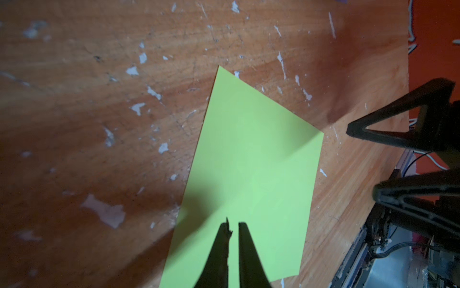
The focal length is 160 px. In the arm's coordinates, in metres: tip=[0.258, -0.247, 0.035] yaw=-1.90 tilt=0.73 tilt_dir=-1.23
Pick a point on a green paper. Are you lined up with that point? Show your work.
Green paper: at (253, 176)
Where the gripper would land, going straight down: (215, 217)
Offset right in the image ≈ 0.035 m
Offset up in the image ≈ 0.022 m
Image right, in the arm's axes = (cos(yaw), sin(yaw)) = (cos(-1.90), sin(-1.90)) = (-0.323, -0.946)
Image up, in the arm's axes = (-sin(yaw), cos(yaw)) = (0.946, -0.323)
Move = offset right * image right + offset up * image up = 0.035 * (-0.323, -0.946) + 0.022 * (0.946, -0.323) = (0.010, -0.040) m
Goal = tip + move = (0.258, -0.247) + (0.010, -0.040) = (0.268, -0.287) m
Length of the move = sqrt(0.010^2 + (-0.040)^2) = 0.041 m
Lined up (within 0.02 m)? 0.041 >= 0.02, so no
